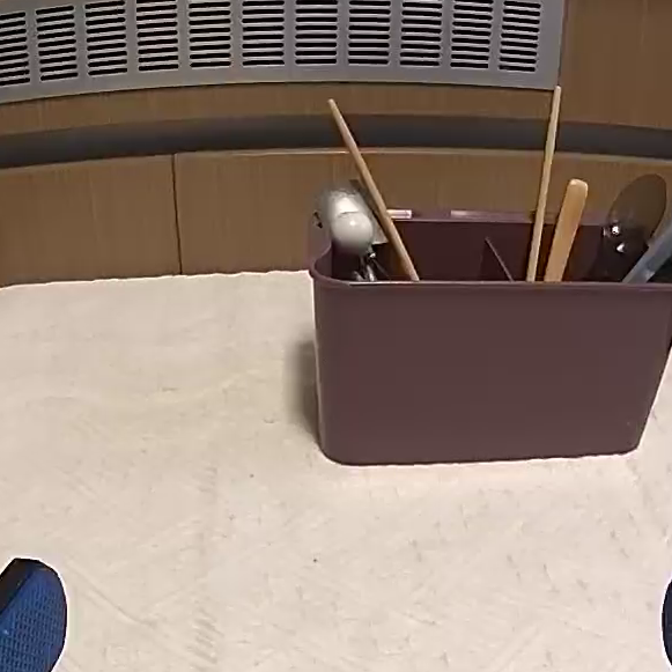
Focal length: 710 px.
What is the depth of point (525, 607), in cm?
28.2
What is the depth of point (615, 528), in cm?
32.2
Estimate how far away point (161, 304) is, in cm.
49.5
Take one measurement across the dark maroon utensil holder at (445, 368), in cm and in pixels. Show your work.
True span ≈ 12.9 cm
Edge pixels: (496, 216), (505, 459)
Span in pixels = √((505 - 496)² + (459 - 216)²) = 243 px
